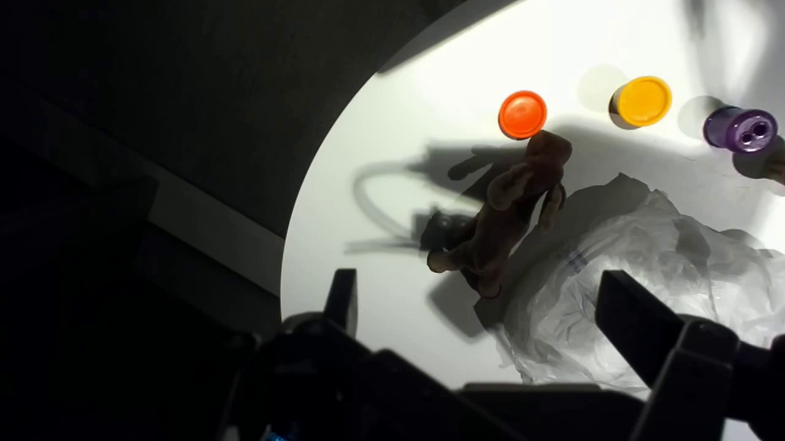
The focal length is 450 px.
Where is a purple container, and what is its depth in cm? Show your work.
Location: (739, 129)
Endpoints: (737, 152), (742, 109)
Span in pixels = sqrt((742 - 737)^2 + (152 - 109)^2) = 43 px
Physical span ≈ 4.4 cm
Distance = focal length * physical span / span in pixels = 450 * 4.4 / 43 = 46.0 cm
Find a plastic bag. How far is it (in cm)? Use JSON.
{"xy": [715, 279], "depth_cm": 51.8}
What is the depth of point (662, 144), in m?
0.524
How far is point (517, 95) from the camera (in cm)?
49.4
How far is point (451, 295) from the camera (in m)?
0.642
